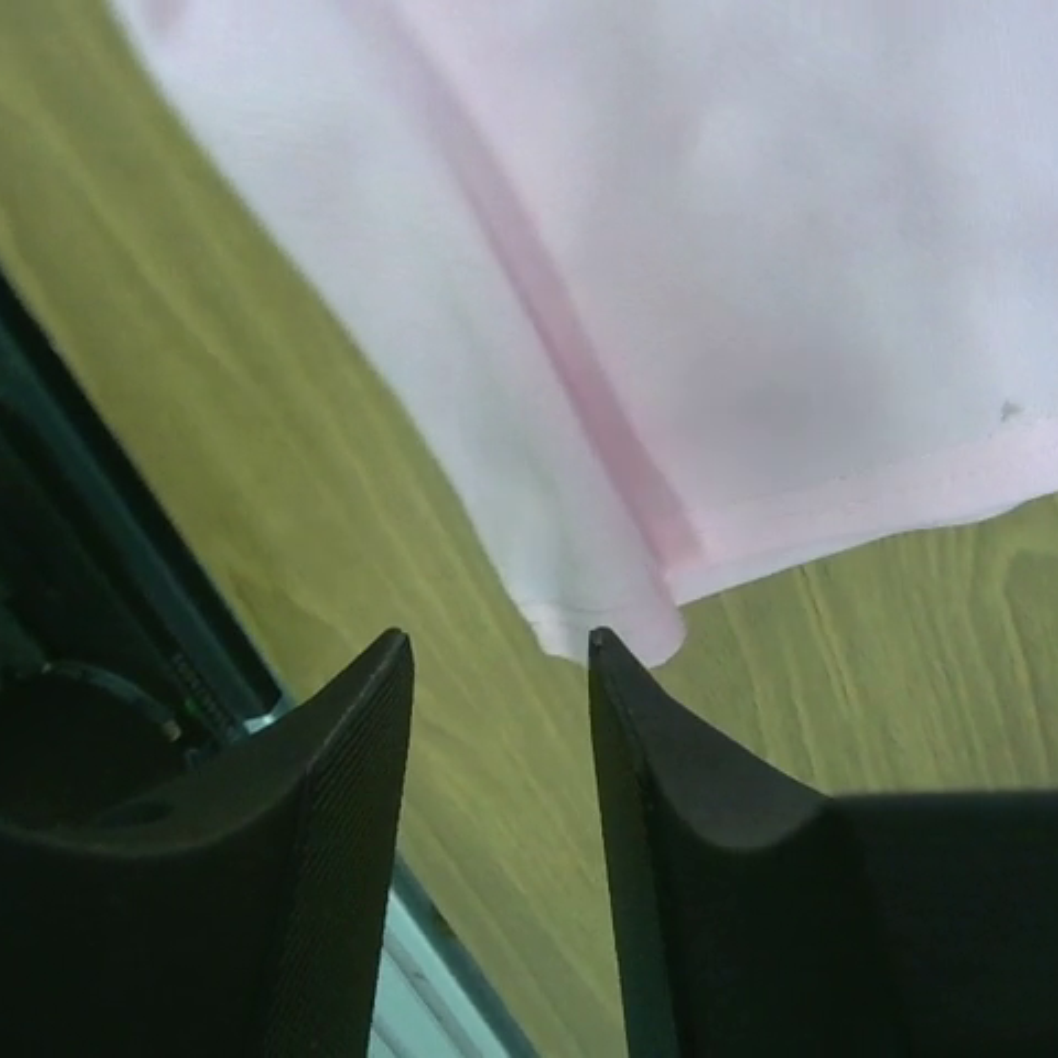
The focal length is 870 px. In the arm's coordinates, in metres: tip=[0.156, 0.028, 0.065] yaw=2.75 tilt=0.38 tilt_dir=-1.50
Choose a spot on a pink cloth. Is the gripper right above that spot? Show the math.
Pink cloth: at (732, 292)
Spot straight below the gripper: (545, 503)
Offset right in the picture ≈ 0.037 m
Offset up in the picture ≈ 0.048 m
Picture right, in the arm's axes = (cos(yaw), sin(yaw)) = (cos(2.75), sin(2.75)) = (-0.924, 0.382)
Picture up, in the arm's axes = (-sin(yaw), cos(yaw)) = (-0.382, -0.924)
Move = offset right · picture right + offset up · picture up = 0.037 · (-0.924, 0.382) + 0.048 · (-0.382, -0.924) = (-0.053, -0.030) m
Goal = tip + move = (0.156, 0.028) + (-0.053, -0.030) = (0.103, -0.002) m
Length of the move = √((-0.053)² + (-0.030)²) = 0.061 m
Lined up (within 0.02 m)? 0.061 ≥ 0.02, so no
